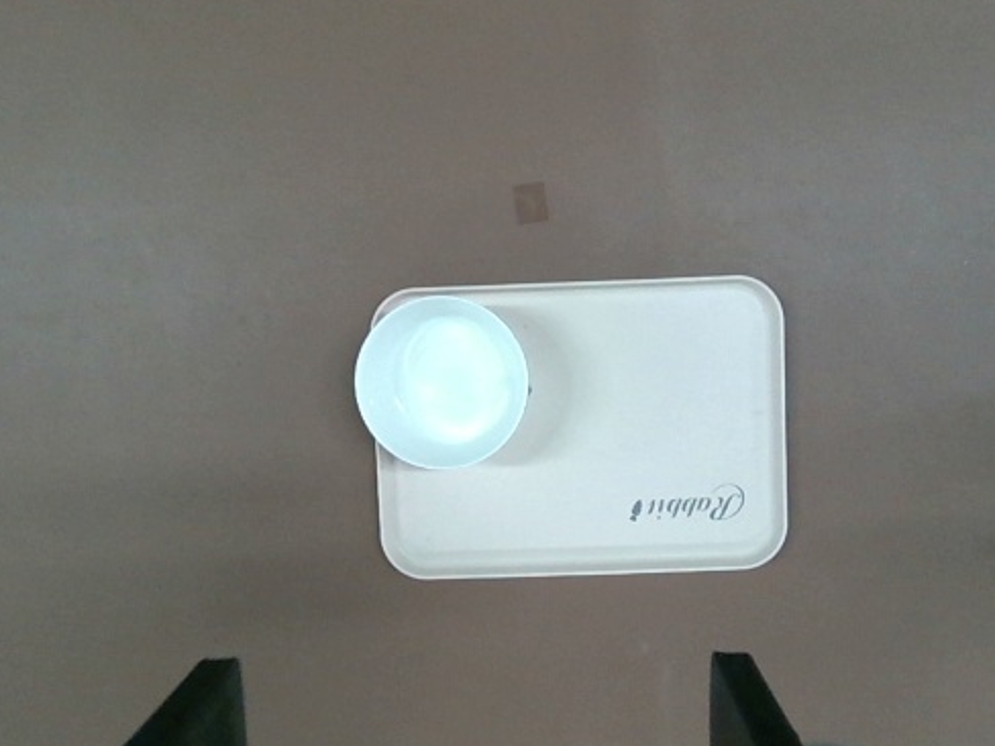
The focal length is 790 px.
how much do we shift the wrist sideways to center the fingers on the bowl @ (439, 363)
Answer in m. 0.057 metres left
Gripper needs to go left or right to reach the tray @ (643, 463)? Right
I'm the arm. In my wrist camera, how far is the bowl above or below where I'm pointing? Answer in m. 0.032 metres up
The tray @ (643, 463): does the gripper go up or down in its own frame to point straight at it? Down
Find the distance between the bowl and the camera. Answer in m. About 0.578 metres
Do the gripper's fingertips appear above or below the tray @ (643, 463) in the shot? Below
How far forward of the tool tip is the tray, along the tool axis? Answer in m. About 0.429 metres
